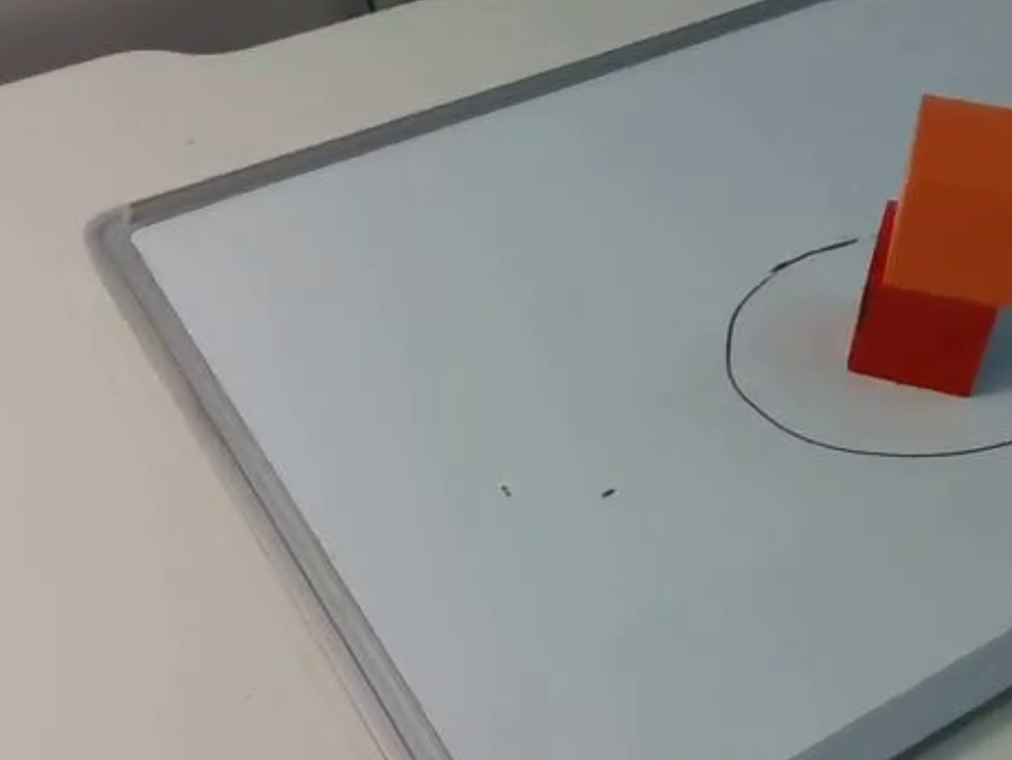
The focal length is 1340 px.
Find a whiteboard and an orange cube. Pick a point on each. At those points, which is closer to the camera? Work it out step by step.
Whiteboard: pixel (510, 341), depth ≈ 55.6 cm
Orange cube: pixel (977, 187), depth ≈ 46.8 cm
Depths: 46.8 < 55.6
Answer: orange cube
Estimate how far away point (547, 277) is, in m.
0.58
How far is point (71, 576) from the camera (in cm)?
47.8
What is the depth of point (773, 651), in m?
0.46
